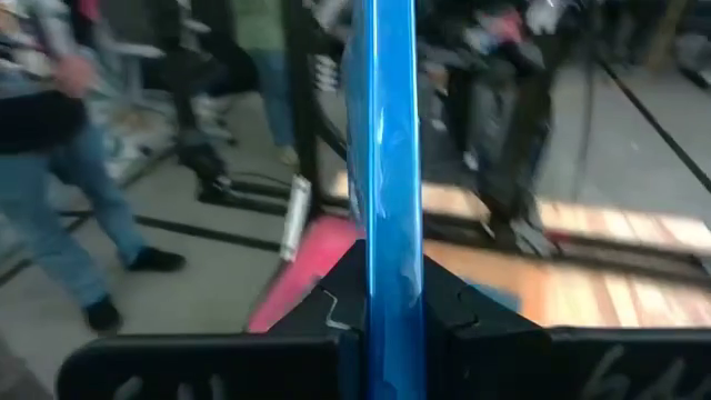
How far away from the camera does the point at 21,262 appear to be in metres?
1.816

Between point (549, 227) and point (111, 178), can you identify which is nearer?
point (549, 227)

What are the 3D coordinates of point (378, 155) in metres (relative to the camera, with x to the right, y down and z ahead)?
(0.005, -0.009, 0.076)

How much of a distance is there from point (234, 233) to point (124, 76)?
1377 millimetres

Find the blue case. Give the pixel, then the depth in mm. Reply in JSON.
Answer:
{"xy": [381, 145], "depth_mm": 76}

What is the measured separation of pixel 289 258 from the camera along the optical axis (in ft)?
2.159

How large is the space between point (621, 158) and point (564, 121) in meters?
0.590

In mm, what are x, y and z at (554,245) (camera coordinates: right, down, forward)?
(372, 86, 662)

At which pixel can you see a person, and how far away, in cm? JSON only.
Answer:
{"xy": [46, 156], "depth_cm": 120.6}

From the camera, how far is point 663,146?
2.607 metres

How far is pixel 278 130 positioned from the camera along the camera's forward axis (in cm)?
246.9

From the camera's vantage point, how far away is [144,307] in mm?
1587

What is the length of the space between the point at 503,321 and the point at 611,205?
249.1 centimetres

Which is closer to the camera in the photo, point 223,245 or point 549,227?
point 549,227

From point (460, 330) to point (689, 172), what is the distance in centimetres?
314.6

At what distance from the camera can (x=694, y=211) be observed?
201.0 centimetres

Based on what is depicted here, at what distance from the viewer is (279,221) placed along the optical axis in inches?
80.48

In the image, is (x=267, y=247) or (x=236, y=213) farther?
(x=236, y=213)

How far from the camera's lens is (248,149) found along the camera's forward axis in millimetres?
2732
